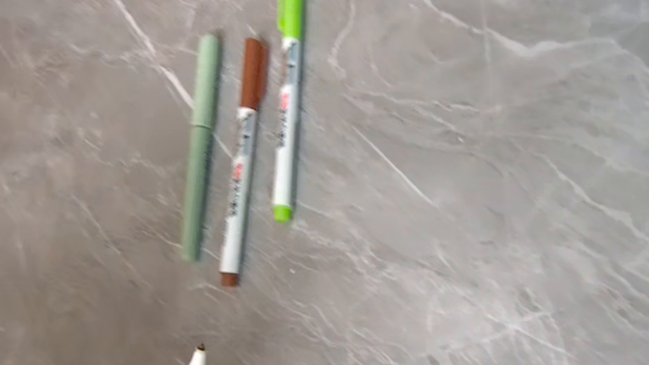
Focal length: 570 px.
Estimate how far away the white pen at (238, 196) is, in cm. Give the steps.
Actual size ~ 13.9 cm
Edge pixels: (228, 286), (257, 39)
Size in the image = sqrt((257 - 228)**2 + (286 - 39)**2) = 249 px
Depth = focal length * actual size / size in the image = 570 * 13.9 / 249 = 31.8 cm
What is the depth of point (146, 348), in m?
0.374
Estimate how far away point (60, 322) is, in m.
0.435
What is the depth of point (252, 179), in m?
0.342
